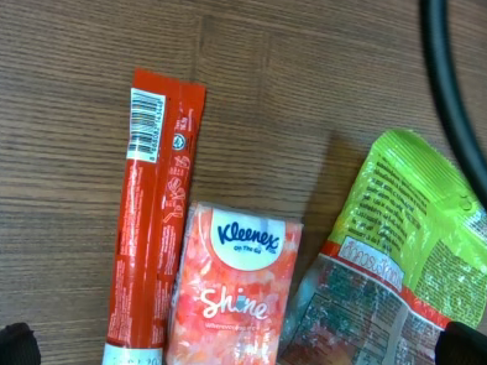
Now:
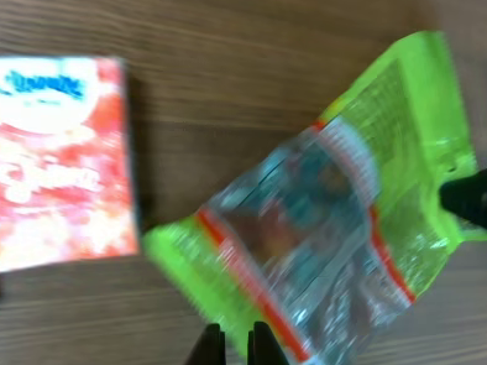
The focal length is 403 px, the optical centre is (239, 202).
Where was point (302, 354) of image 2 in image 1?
out of view
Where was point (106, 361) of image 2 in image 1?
out of view
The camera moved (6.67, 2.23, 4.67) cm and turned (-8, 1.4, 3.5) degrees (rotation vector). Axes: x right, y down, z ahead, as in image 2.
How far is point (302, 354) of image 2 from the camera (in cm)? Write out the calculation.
Same point in image 1: out of view, so can't triangulate
Estimated depth ≈ 19.6 cm
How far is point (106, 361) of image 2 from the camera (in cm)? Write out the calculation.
Same point in image 1: out of view, so can't triangulate
Estimated depth ≈ 19.1 cm
